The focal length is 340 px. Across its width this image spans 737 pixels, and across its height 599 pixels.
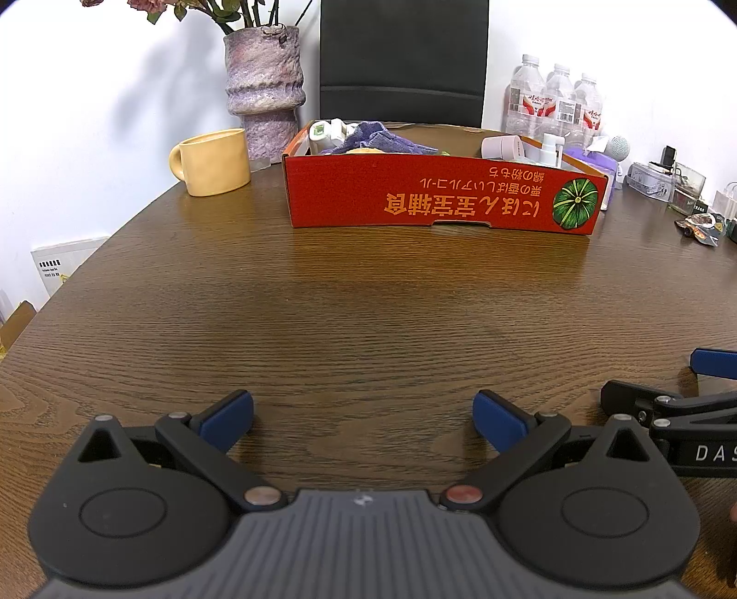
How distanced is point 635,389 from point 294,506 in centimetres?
15.1

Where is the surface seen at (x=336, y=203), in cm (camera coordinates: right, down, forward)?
(-2.5, -9.4, 28.9)

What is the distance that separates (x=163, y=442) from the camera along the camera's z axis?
0.079 meters

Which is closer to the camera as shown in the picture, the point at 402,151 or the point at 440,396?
the point at 440,396

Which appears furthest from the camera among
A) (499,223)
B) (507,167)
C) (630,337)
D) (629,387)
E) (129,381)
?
(499,223)

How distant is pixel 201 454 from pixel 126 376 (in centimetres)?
13.4

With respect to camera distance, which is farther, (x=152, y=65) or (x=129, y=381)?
(x=152, y=65)

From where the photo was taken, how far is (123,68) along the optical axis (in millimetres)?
446

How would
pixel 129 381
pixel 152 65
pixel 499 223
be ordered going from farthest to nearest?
1. pixel 152 65
2. pixel 499 223
3. pixel 129 381

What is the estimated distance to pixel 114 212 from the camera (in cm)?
64.8

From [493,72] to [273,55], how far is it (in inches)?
15.38

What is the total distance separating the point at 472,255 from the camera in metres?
0.268

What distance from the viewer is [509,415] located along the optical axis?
0.107 metres

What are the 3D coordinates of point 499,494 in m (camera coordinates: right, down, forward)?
(0.027, 0.037, 0.059)

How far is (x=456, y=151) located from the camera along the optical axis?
1.514 feet

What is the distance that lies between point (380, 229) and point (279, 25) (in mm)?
385

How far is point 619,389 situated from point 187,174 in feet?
1.606

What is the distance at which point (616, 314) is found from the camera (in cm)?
21.0

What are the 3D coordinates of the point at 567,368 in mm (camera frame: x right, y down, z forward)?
(115, 33, 170)

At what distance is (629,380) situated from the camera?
159mm

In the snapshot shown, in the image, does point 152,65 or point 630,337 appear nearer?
point 630,337

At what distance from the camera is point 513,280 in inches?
9.47

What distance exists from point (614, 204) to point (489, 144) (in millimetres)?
244
